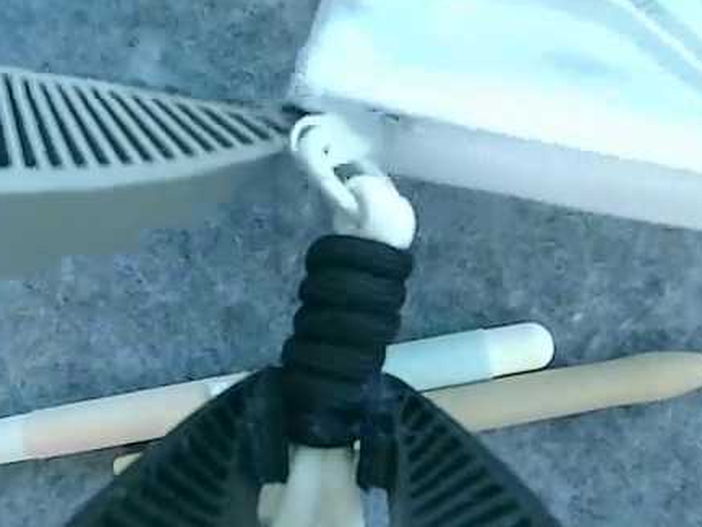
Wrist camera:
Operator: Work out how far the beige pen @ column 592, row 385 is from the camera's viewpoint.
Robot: Close to 6.3 inches.
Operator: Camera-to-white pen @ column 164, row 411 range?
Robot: 6.7 inches or so.
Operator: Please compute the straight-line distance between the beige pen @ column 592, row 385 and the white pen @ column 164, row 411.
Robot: My estimate is 3.8 inches.
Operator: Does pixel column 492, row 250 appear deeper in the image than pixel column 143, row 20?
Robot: No
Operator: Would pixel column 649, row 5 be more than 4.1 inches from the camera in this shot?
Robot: Yes
